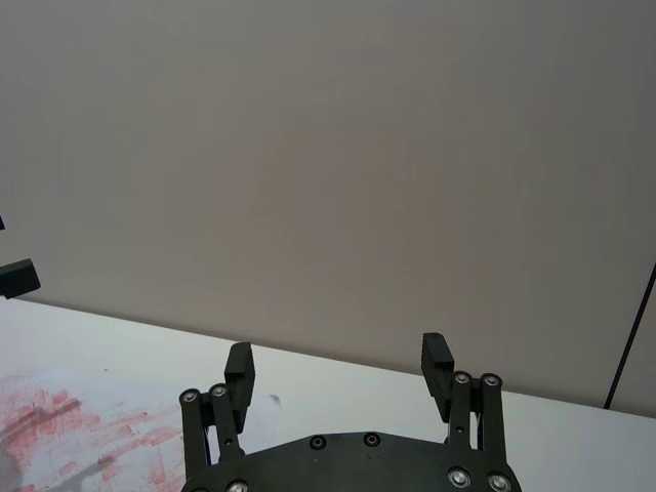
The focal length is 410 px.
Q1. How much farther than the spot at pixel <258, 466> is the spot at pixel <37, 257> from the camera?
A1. 437 millimeters

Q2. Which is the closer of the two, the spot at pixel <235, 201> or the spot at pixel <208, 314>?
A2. The spot at pixel <235, 201>

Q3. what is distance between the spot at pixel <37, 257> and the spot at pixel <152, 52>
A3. 337 millimeters

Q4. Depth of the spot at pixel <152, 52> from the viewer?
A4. 375 millimeters

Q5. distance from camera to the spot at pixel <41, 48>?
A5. 406 millimeters

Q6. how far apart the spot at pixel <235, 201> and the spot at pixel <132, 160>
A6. 124 millimeters

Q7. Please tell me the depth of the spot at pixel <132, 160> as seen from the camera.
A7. 432 millimeters

